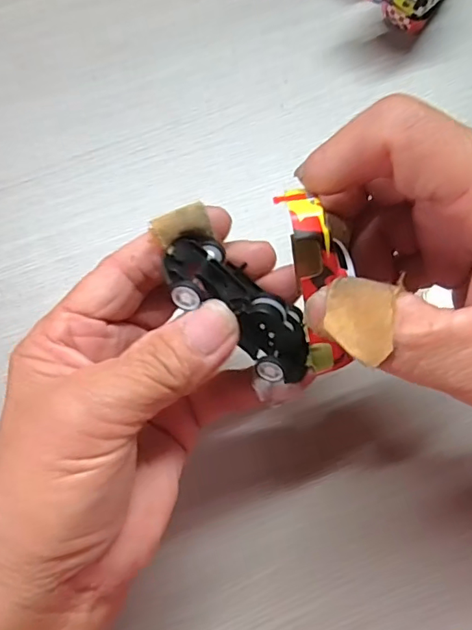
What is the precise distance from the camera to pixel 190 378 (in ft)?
0.524

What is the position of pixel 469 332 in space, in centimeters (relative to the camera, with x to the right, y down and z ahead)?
(6.0, 0.5, 13.3)

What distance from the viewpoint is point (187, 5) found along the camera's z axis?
30.5cm

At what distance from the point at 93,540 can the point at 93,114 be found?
0.226 metres

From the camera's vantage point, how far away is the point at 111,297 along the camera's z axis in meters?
0.179

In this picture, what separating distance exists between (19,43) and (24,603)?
296mm

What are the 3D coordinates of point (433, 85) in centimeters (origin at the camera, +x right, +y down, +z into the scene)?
(11.5, -13.4, 29.7)

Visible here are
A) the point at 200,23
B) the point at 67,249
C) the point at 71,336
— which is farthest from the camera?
the point at 200,23

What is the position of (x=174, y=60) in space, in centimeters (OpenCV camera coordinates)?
(-3.6, -14.8, 29.4)

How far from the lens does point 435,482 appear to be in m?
0.231

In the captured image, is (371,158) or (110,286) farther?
(110,286)

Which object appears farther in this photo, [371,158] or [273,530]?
[273,530]

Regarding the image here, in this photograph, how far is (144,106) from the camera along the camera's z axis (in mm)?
285

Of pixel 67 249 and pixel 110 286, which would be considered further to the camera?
pixel 67 249

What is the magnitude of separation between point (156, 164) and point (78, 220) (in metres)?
0.052

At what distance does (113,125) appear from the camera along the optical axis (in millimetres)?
283

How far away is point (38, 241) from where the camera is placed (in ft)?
0.877

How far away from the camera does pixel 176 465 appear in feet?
0.603

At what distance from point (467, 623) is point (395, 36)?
30.9 cm

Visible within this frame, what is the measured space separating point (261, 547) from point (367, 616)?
0.052 m

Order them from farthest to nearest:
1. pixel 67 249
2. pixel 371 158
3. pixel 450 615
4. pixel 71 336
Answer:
pixel 67 249, pixel 450 615, pixel 71 336, pixel 371 158

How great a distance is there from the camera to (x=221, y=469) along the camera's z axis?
0.774ft

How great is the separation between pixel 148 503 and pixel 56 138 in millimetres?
208
